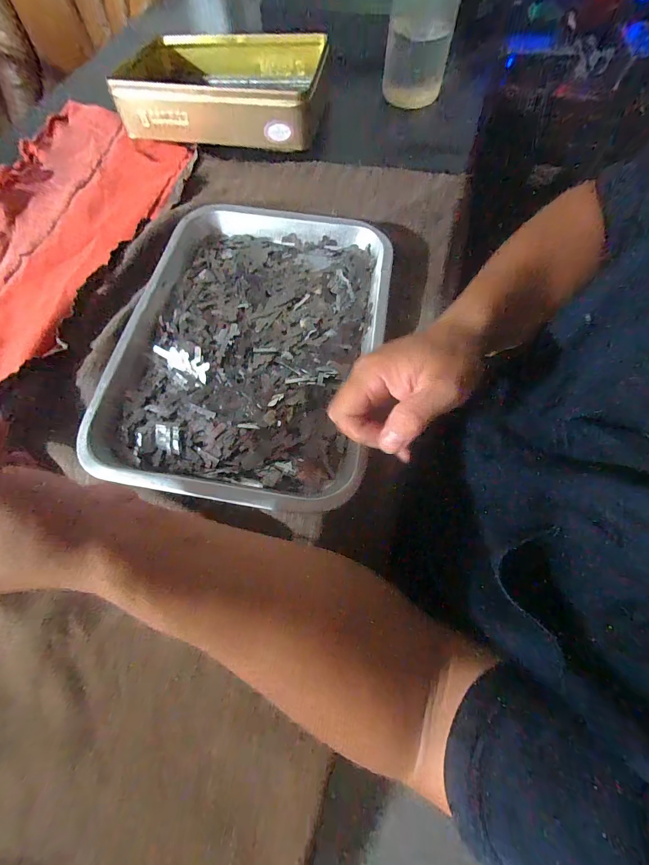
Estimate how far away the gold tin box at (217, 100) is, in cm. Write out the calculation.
Edge pixels: (108, 89), (325, 89)
True size ≈ 34.0 cm
Apparent size = 325 - 108 = 217 px
Focal length ≈ 340 px
Distance from the camera = focal length · true size / apparent size = 340 · 34.0 / 217 = 53.3 cm
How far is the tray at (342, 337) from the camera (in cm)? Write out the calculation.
Edge pixels: (259, 207), (217, 503)
True size ≈ 32.6 cm
Apparent size = √((259 - 217)² + (503 - 207)²) = 299 px
Distance from the camera = focal length · true size / apparent size = 340 · 32.6 / 299 = 37.1 cm
